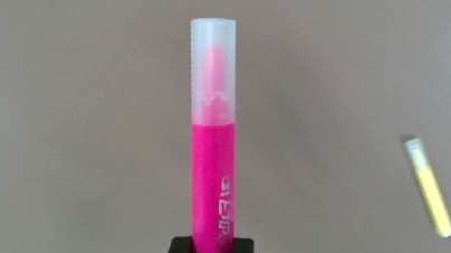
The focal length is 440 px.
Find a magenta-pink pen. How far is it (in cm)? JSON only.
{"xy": [213, 162], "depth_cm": 13.9}
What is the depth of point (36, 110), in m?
0.469
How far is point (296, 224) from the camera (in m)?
0.512
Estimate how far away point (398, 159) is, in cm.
47.0
